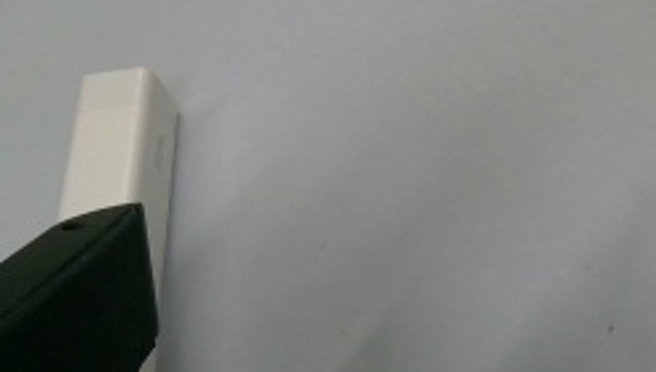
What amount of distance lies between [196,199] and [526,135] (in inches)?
3.58

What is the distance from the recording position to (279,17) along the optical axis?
0.19 m

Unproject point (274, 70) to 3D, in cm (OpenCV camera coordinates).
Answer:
(-1.5, -3.4, 17.7)

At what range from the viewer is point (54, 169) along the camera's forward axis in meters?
0.18

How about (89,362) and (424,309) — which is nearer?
(89,362)

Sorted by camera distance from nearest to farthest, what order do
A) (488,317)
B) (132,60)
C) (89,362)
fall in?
(89,362), (488,317), (132,60)

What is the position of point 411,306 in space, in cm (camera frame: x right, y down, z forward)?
(2.0, 2.9, 13.9)

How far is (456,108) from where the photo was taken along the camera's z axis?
6.32 inches

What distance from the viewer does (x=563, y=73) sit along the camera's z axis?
15.9 centimetres

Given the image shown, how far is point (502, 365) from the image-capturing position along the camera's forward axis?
0.422ft

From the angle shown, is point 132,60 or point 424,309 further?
point 132,60

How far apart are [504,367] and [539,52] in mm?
90

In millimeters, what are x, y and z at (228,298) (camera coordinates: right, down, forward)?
(-24, 28, 149)

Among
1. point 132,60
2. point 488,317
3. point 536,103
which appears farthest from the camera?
point 132,60

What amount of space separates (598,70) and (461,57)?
3.9cm

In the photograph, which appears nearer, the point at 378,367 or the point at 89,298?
the point at 89,298

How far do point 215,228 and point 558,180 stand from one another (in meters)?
0.09

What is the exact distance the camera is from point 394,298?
14.0 cm

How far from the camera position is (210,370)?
0.14 m

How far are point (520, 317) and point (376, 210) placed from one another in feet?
0.15

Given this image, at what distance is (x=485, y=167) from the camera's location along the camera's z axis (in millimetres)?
151

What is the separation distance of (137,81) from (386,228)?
0.07 m

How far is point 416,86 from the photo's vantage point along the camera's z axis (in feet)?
0.54
